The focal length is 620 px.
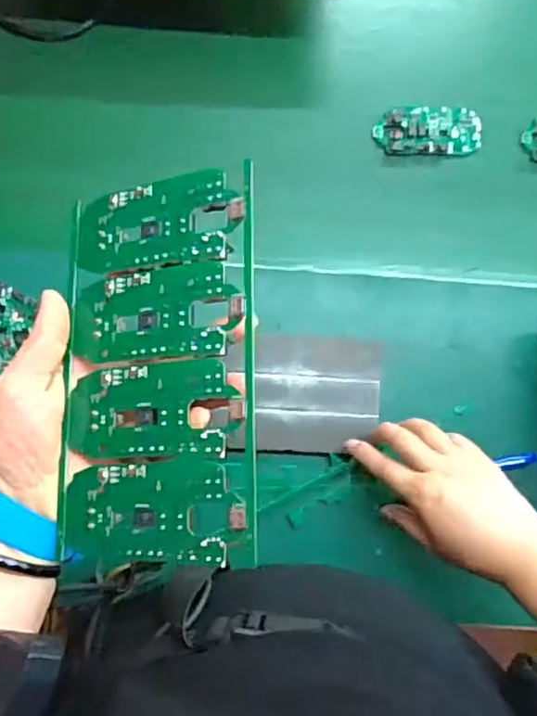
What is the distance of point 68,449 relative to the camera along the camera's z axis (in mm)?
315

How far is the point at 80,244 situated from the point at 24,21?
367 millimetres

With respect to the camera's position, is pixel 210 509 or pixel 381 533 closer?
pixel 210 509

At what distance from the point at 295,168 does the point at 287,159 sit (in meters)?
0.011

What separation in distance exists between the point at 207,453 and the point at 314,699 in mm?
115

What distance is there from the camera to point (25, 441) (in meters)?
0.302

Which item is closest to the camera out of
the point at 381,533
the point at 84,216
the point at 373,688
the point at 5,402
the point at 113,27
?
the point at 373,688

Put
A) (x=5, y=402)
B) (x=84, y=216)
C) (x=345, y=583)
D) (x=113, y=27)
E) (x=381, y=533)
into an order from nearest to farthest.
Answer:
(x=5, y=402) → (x=84, y=216) → (x=345, y=583) → (x=381, y=533) → (x=113, y=27)

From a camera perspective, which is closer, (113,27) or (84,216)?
(84,216)

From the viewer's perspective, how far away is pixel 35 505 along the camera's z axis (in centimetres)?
30.6

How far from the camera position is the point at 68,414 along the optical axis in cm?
31.9

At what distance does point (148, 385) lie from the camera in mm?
303

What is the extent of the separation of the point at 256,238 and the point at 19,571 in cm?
37.1

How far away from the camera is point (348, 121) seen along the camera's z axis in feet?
1.903

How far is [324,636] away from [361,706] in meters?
0.067

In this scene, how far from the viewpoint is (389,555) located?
52.7 cm

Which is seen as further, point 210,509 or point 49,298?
point 49,298

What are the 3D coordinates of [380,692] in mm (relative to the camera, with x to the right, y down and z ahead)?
(48, 142, 261)

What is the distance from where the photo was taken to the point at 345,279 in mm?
556

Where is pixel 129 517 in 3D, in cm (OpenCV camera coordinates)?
(-6.6, 7.6, 29.3)

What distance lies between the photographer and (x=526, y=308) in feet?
1.852

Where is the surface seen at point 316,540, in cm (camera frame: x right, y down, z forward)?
(4.1, 15.5, 52.4)

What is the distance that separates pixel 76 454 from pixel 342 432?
276 millimetres
